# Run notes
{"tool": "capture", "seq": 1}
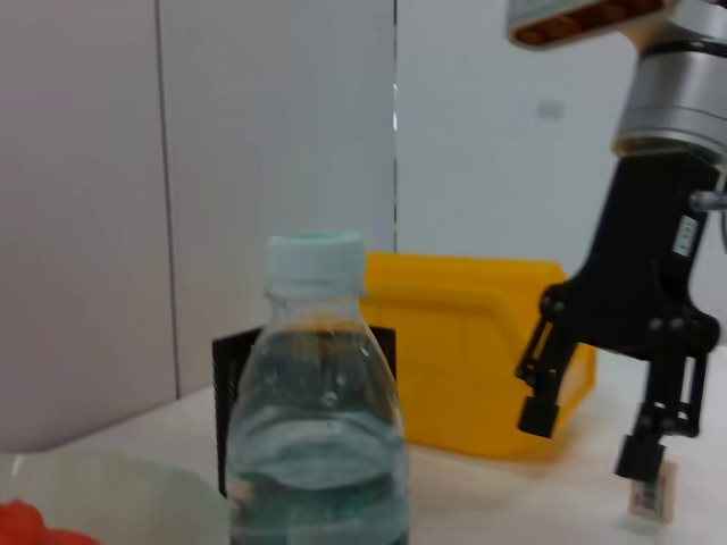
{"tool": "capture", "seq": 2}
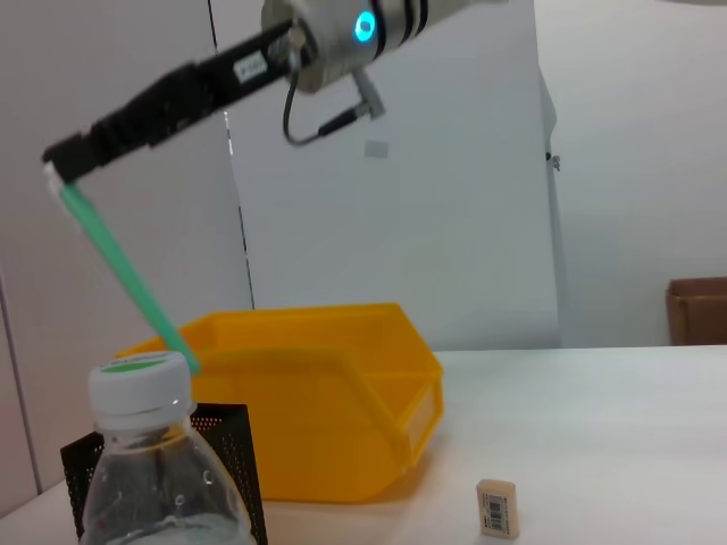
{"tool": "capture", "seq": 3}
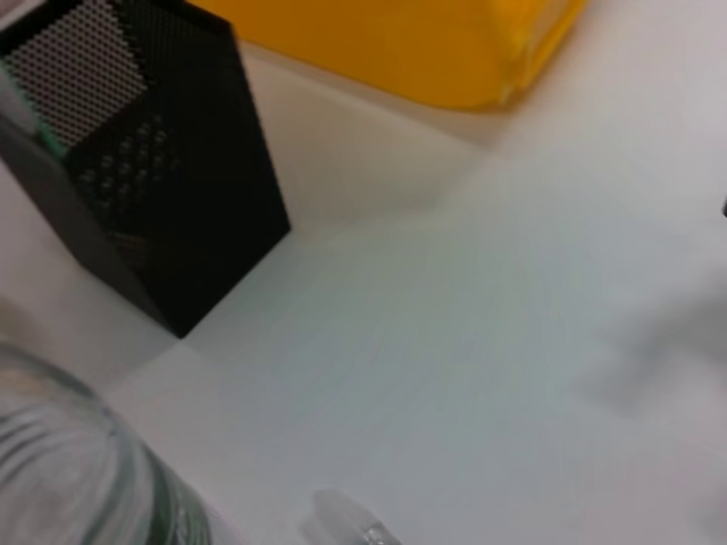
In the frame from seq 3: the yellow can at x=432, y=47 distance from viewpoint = 306mm.
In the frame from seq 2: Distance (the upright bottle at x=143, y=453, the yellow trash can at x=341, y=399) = 250mm.
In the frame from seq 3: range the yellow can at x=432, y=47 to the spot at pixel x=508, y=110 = 58mm.
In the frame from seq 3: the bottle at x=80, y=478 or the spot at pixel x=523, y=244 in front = The bottle at x=80, y=478.
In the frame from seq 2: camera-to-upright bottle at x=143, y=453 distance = 227mm.
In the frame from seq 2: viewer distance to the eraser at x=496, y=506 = 428mm.
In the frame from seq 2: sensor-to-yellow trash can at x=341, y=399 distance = 468mm.
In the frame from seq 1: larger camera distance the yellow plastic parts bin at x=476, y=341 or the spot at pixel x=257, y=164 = The spot at pixel x=257, y=164.
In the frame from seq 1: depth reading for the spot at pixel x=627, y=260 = 315mm.
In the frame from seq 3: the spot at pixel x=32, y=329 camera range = 300mm.
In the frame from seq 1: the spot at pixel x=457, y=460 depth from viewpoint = 466mm.
